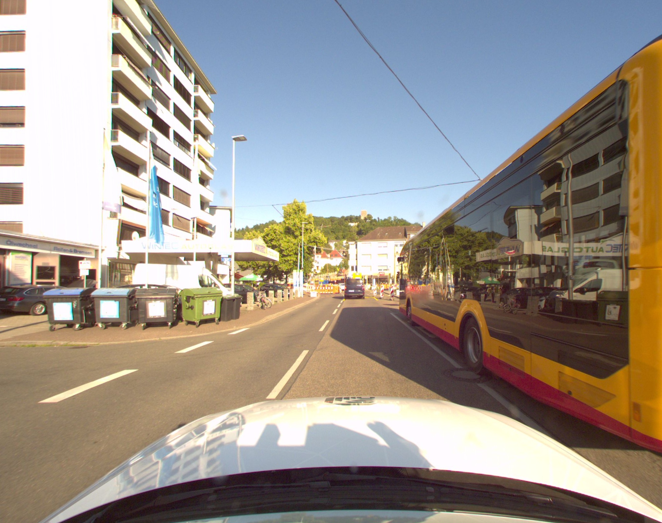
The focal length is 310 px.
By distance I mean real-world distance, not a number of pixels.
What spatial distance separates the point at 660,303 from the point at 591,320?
0.48 m

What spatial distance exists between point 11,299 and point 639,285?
2130 cm

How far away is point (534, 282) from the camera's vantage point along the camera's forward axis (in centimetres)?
331

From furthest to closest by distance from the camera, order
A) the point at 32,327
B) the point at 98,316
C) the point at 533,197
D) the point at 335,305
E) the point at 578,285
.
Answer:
the point at 335,305 → the point at 32,327 → the point at 98,316 → the point at 533,197 → the point at 578,285

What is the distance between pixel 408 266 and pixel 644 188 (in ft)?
30.4

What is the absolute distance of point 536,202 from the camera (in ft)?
11.2

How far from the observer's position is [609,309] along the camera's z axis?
2175mm

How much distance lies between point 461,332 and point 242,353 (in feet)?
14.9

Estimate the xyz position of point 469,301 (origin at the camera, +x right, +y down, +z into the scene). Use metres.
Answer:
(2.37, 0.67, 5.08)

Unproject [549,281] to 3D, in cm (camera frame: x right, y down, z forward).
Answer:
(244, 22, 329)

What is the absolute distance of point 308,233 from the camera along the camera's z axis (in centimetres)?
4718

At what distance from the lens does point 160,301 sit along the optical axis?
11.2 m

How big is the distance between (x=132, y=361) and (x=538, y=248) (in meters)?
7.19

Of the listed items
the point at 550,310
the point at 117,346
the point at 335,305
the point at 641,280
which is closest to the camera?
the point at 641,280

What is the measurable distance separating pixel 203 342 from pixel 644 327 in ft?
28.5

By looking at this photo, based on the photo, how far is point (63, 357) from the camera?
7.08 metres

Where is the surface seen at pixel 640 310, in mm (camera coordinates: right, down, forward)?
(2118, 331, 1976)

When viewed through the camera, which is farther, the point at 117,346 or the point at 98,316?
the point at 98,316

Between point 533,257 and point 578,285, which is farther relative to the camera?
point 533,257

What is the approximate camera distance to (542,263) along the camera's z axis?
3444mm

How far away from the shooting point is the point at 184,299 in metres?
11.8

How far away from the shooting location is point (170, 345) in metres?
8.05

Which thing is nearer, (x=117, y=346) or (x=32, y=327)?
(x=117, y=346)
